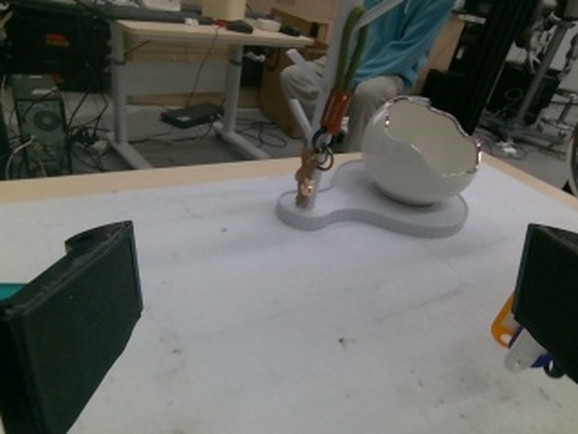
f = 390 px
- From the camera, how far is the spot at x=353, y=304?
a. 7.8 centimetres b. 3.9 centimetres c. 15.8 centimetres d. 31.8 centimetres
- d.
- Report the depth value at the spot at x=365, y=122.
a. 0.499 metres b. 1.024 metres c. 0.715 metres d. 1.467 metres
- d.
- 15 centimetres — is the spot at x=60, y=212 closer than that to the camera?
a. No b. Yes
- a.
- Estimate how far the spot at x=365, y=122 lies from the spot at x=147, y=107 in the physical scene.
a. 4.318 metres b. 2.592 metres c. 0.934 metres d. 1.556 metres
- d.
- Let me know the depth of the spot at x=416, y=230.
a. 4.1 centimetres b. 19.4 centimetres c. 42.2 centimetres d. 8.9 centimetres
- c.
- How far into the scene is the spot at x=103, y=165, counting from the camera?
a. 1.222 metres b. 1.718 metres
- b.
